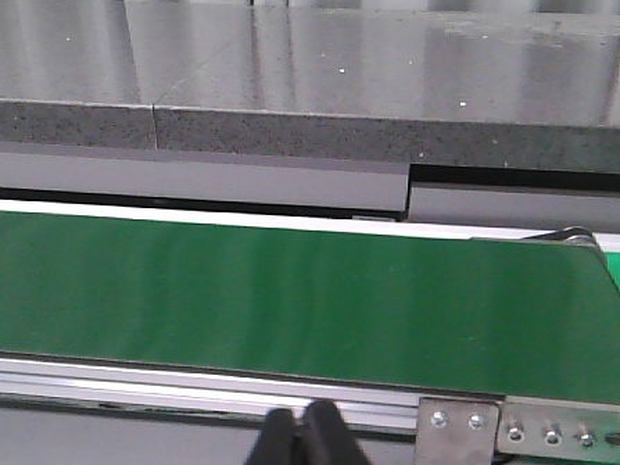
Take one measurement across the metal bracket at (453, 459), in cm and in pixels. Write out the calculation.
Real size ≈ 3.3 cm
Edges: (415, 456), (490, 462)
Size in pixels = √((490 − 415)² + (462 − 456)²) = 75 px
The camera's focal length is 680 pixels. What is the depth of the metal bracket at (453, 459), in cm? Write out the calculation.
Depth = focal length × real size ÷ size in pixels = 680 × 3.3 ÷ 75 = 29.9 cm
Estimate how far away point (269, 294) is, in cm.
36.6
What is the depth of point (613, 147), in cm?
55.1
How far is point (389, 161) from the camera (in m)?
0.584
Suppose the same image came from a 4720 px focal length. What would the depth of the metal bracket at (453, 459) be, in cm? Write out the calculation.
Depth = focal length × real size ÷ size in pixels = 4720 × 3.3 ÷ 75 = 207.7 cm
